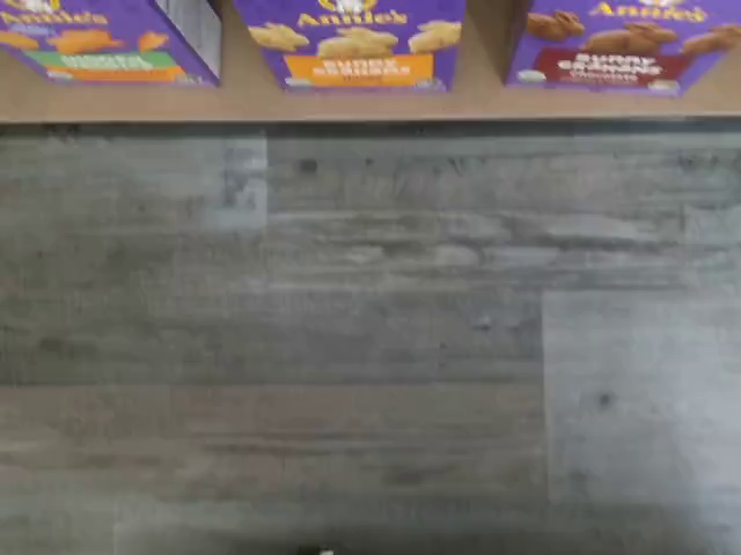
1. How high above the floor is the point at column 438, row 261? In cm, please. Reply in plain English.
Its height is 0.0 centimetres.
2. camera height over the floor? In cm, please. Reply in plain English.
The camera is at 62.7 centimetres.
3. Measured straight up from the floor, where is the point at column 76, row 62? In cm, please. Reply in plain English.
It's 13.3 centimetres up.
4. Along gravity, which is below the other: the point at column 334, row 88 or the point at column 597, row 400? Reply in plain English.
The point at column 597, row 400 is lower.
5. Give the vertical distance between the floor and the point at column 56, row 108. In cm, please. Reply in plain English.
It's 7.0 centimetres up.
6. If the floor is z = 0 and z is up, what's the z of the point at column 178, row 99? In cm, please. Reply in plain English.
It's 6.9 centimetres up.
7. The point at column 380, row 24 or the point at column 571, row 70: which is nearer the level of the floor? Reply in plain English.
The point at column 571, row 70 is lower.
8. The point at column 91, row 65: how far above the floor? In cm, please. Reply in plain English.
It's 12.5 centimetres up.
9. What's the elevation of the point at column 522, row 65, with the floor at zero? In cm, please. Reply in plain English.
Its height is 11.9 centimetres.
